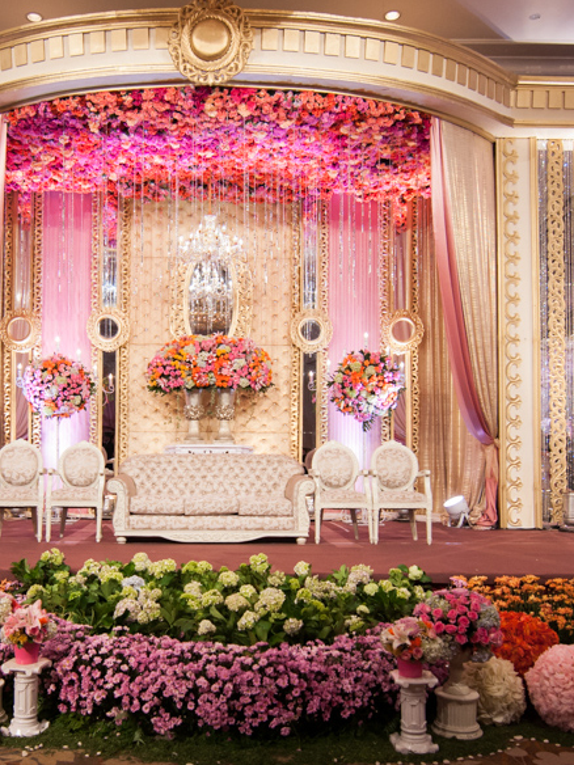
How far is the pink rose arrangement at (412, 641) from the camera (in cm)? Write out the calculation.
Endpoints: (380, 638), (437, 638)
Physical span ≈ 21.6 cm
Span in pixels = 437 - 380 = 57 px
Focal length ≈ 820 px
Distance = focal length * physical span / span in pixels = 820 * 21.6 / 57 = 310.7 cm
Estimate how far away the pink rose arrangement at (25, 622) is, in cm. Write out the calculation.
Endpoints: (1, 627), (56, 627)
Physical span ≈ 22.5 cm
Span in pixels = 56 - 1 = 55 px
Distance = focal length * physical span / span in pixels = 820 * 22.5 / 55 = 335.5 cm
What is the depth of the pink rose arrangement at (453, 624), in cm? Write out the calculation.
Endpoints: (433, 593), (490, 656)
Physical span ≈ 33.2 cm
Span in pixels = sqrt((490 - 433)^2 + (656 - 593)^2) = 85 px
Distance = focal length * physical span / span in pixels = 820 * 33.2 / 85 = 320.3 cm
